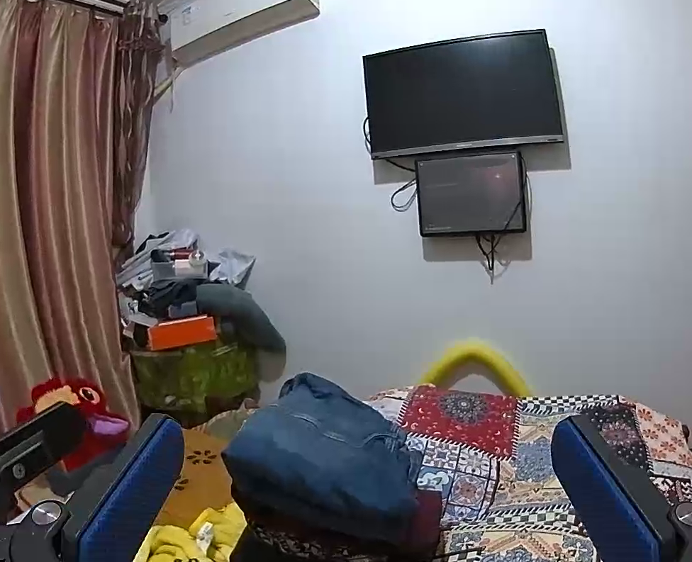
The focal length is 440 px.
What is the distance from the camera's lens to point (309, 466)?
46.3 cm

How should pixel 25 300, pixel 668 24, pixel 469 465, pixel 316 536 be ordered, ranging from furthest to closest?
pixel 25 300 → pixel 668 24 → pixel 469 465 → pixel 316 536

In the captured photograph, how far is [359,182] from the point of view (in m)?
1.659

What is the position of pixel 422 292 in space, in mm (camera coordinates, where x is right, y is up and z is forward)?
(284, -42, 1616)

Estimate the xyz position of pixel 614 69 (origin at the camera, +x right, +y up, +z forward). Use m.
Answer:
(0.931, 0.763, 1.193)

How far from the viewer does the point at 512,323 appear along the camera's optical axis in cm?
148.7

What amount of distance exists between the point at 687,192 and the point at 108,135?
7.852 feet

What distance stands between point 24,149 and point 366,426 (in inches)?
68.02

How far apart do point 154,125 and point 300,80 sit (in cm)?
89.4

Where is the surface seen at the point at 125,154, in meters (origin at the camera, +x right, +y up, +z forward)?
(-1.068, 0.617, 1.864)

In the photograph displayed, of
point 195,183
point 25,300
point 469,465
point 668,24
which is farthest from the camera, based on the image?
point 195,183

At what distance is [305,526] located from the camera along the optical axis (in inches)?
18.12

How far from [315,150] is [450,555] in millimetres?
1537

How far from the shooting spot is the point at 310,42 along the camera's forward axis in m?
1.652

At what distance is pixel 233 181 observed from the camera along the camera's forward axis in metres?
1.892

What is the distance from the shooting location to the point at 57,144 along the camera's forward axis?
58.69 inches

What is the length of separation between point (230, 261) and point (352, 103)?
2.801 ft

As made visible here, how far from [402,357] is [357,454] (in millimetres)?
1197

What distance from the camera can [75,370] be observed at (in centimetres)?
153.5

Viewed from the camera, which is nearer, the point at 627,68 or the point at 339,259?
the point at 627,68

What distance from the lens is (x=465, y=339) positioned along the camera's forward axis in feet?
5.149

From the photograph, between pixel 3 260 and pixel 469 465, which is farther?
pixel 3 260
